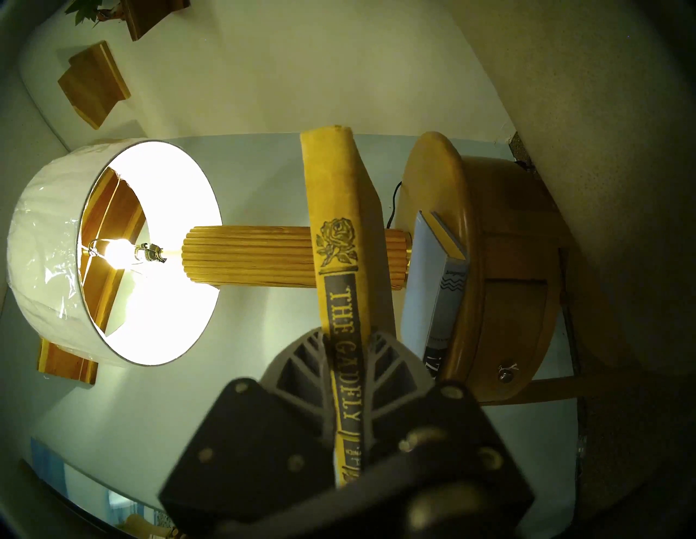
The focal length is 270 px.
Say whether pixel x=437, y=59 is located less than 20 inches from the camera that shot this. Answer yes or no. No.
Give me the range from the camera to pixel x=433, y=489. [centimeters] 4.4 centimeters.
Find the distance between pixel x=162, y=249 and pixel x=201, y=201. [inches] 8.1 inches.
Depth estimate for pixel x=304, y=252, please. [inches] 18.2 inches.
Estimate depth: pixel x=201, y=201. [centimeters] 67.7 centimeters.
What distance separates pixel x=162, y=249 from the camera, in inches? 20.6 inches.
